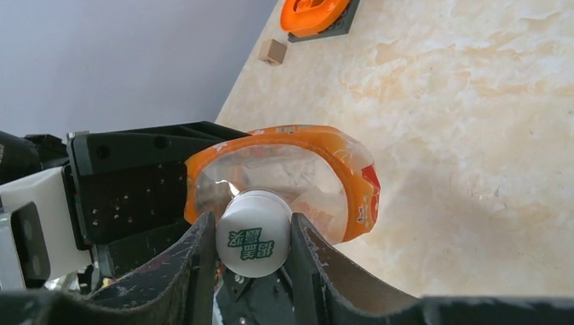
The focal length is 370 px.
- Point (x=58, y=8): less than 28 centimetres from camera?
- No.
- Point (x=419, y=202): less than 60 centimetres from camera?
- Yes.
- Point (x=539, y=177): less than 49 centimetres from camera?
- Yes.
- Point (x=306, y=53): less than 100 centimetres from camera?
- Yes.
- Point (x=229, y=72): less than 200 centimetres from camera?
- Yes.
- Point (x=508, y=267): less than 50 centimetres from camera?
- Yes.
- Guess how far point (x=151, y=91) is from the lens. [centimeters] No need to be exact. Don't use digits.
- Seventy centimetres.
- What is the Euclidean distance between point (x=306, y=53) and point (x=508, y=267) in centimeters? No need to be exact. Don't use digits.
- Thirty-nine centimetres.
